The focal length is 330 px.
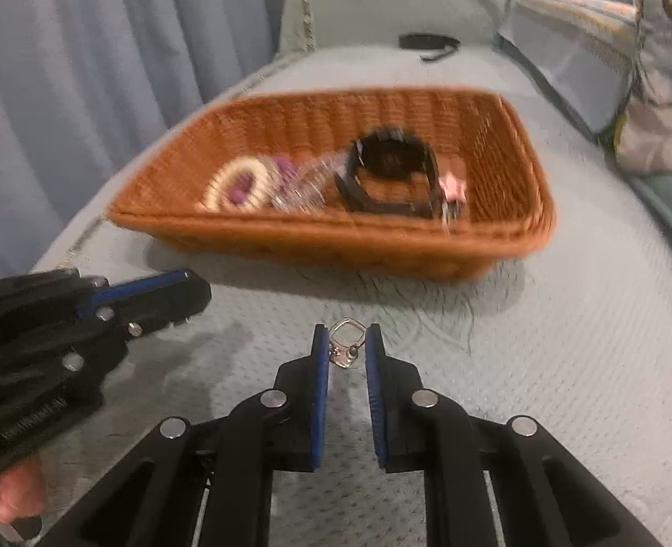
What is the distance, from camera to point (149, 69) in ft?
1.843

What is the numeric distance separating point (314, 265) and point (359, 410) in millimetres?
96

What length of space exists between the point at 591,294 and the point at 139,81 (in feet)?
2.652

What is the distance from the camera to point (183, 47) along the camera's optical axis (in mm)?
586

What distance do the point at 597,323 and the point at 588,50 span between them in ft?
1.505

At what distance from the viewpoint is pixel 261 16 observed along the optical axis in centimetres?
86.4

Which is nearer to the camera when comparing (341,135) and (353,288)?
(353,288)

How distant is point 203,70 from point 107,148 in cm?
35.9

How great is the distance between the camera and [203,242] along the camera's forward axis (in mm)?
212

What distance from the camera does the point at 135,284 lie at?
121mm

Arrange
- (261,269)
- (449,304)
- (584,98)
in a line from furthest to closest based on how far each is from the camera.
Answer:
(584,98) > (261,269) > (449,304)

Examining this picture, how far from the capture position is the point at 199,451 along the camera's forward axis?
2.55 inches

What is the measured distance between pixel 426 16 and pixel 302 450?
1.115m

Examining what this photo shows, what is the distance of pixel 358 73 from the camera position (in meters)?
0.545

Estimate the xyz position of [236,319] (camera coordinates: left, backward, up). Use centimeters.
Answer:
(6.2, -19.5, -2.9)

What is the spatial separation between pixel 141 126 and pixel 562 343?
0.792 m

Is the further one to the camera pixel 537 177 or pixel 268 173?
pixel 268 173

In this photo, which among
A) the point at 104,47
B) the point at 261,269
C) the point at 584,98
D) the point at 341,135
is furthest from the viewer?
the point at 104,47

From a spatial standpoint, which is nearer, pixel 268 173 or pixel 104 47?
pixel 268 173

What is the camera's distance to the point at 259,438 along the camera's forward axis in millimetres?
67

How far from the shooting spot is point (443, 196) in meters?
0.199

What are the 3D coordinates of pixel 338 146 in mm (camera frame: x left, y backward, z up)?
(-2, -289, 118)

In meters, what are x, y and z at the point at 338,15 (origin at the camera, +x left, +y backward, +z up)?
(0.000, -0.821, 0.838)
